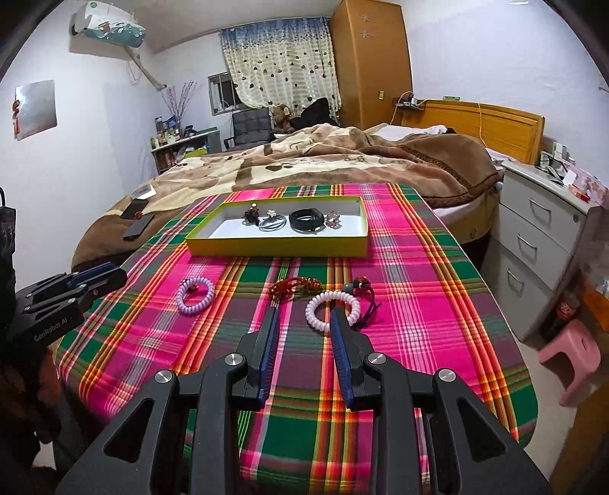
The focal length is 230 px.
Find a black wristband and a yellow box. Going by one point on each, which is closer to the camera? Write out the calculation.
Black wristband: at (299, 221), depth ~ 37.8 cm
Yellow box: at (214, 239), depth ~ 33.1 cm
Compare the depths: 33.1 < 37.8
Closer: yellow box
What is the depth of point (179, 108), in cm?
216.6
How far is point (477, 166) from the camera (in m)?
0.65
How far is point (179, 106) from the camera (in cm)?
215.2
